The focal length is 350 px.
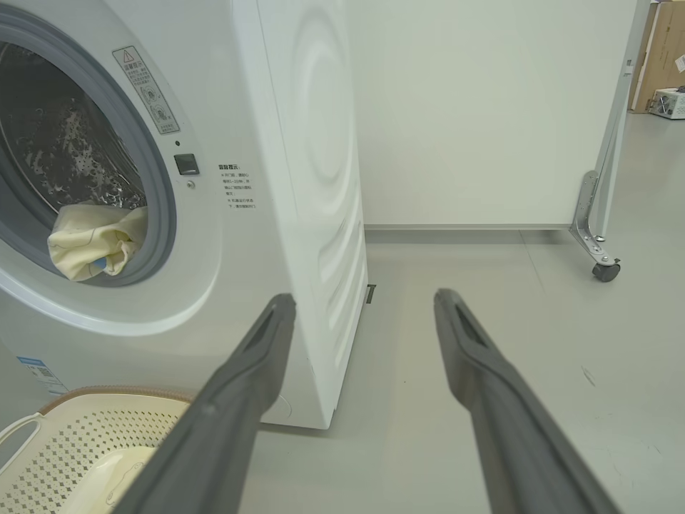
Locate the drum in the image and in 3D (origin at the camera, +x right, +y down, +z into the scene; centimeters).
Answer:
[53, 143], at (-46.5, -18.3, 58.6)

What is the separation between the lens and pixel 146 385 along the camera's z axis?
60.5 centimetres

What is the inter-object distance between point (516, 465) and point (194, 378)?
0.58m

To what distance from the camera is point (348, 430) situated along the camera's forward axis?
0.60 m

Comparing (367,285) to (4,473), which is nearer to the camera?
(4,473)

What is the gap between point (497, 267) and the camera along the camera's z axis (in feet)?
3.14

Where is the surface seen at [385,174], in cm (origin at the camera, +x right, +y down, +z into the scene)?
(12.1, -22.8, 98.1)

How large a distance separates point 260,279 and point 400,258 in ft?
2.25

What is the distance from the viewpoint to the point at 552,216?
968 mm

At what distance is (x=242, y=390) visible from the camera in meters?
0.08

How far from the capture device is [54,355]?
620mm

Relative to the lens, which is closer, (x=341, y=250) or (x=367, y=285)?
(x=341, y=250)

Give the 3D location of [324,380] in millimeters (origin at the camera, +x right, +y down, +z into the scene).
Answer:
(-27, 189, 543)

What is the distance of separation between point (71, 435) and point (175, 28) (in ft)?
1.99

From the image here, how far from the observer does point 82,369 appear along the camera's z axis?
2.041ft

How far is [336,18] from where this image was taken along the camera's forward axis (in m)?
0.52

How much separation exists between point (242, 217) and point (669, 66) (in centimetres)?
314.0

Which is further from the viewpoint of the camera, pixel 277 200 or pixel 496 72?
pixel 496 72
